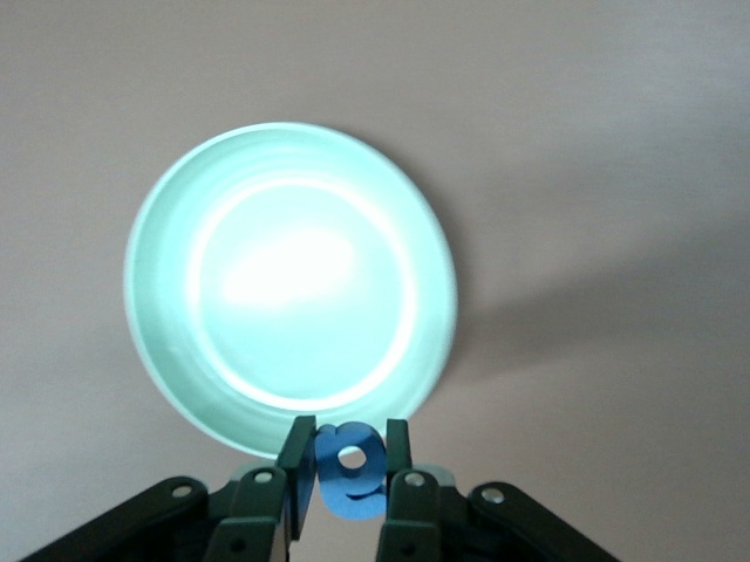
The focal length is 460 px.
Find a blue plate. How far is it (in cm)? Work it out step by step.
Position in the image: (290, 280)
Endpoints: (128, 322), (448, 248)
Apparent size = √((448 − 128)² + (322 − 248)²) = 328 px
Actual size ≈ 19.9 cm
Depth = focal length × actual size / apparent size = 460 × 19.9 / 328 = 27.9 cm
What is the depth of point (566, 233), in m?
0.258
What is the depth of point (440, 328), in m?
0.253
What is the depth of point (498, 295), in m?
0.269
